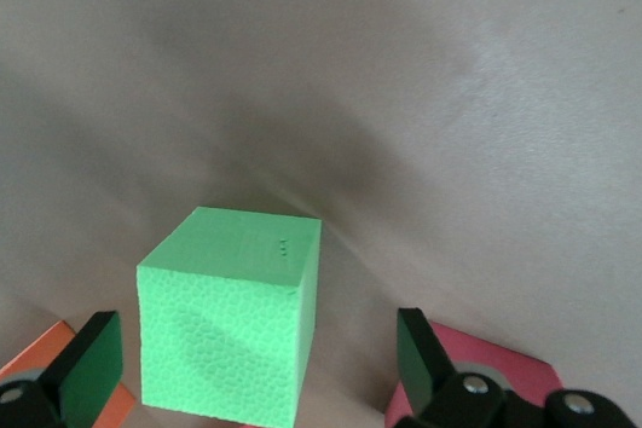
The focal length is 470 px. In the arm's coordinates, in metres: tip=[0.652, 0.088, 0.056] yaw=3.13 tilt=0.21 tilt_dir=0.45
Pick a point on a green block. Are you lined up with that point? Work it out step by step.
Green block: at (227, 289)
Going straight down, the gripper lands at: (260, 317)
Error right in the picture ≈ -0.010 m
Error up in the picture ≈ 0.013 m
Picture right, in the arm's axes = (cos(yaw), sin(yaw)) = (cos(3.13), sin(3.13)) = (-1.000, 0.012)
Picture up, in the arm's axes = (-sin(yaw), cos(yaw)) = (-0.012, -1.000)
Move = error right × picture right + error up × picture up = -0.010 × (-1.000, 0.012) + 0.013 × (-0.012, -1.000) = (0.010, -0.013) m
Goal = tip + move = (0.652, 0.088) + (0.010, -0.013) = (0.662, 0.075) m
Length of the move = √(0.010² + (-0.013)²) = 0.016 m
Lined up (within 0.02 m)? 0.016 < 0.02, so yes
